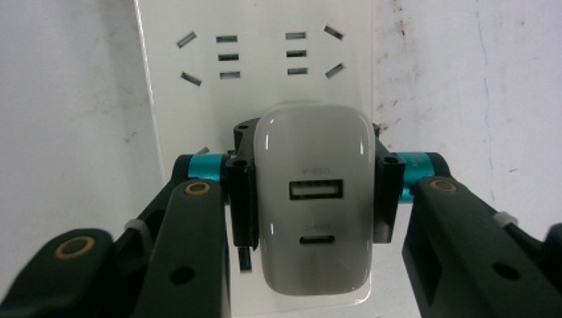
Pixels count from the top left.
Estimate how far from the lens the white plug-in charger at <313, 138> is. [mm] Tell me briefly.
In this image, the depth of the white plug-in charger at <313, 138> is roughly 81 millimetres.

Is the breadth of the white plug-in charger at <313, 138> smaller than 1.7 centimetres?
no

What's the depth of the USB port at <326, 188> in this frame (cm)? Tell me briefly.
Relative to the camera, the USB port at <326, 188> sits at a depth of 8.3 centimetres.

